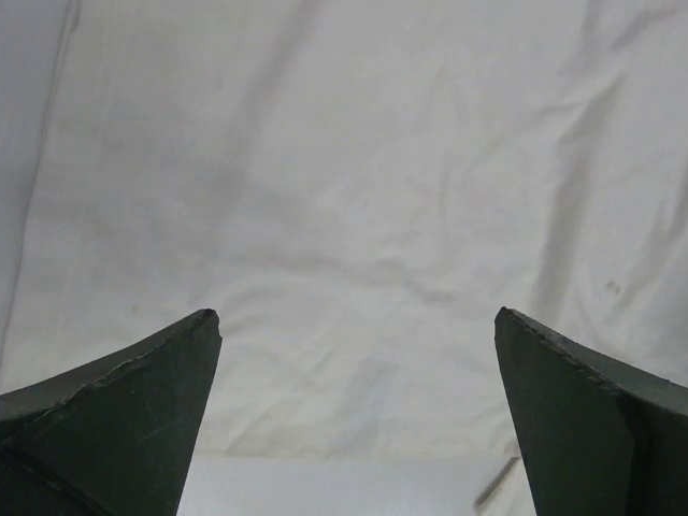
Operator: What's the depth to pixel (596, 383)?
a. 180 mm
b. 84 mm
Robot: b
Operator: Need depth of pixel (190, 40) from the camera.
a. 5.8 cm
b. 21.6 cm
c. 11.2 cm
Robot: b
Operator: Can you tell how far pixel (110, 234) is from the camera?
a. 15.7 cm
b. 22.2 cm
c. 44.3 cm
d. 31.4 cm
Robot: b
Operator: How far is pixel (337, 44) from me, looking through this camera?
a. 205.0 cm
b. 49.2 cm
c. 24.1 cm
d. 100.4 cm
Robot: c
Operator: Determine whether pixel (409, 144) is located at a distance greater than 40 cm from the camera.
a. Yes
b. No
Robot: b
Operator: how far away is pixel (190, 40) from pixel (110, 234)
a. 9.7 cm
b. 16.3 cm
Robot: a
